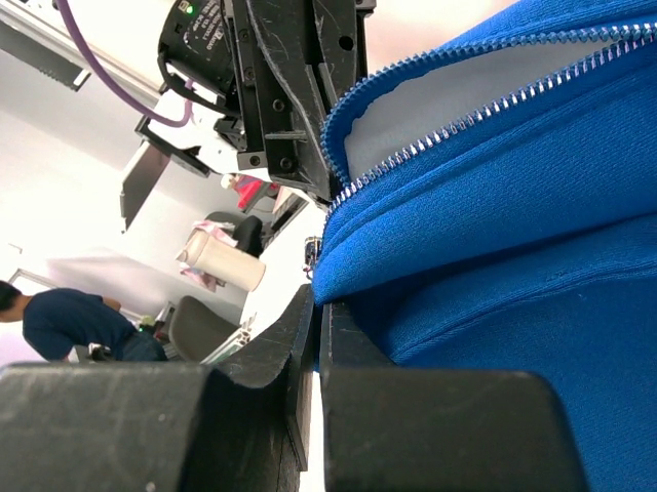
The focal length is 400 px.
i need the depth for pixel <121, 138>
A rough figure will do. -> 2.4m or so.
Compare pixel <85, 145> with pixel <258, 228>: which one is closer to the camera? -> Pixel <258, 228> is closest.
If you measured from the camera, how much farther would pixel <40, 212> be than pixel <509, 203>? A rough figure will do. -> Pixel <40, 212> is farther by 2.3m.
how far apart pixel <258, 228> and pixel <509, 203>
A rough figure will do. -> approx 1.9m
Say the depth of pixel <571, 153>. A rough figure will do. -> Around 0.1m.
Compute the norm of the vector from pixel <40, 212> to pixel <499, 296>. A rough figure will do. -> Approximately 3.0m.
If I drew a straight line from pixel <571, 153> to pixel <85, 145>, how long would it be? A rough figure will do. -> It's about 2.9m.
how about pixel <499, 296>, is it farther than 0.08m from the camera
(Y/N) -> Y.
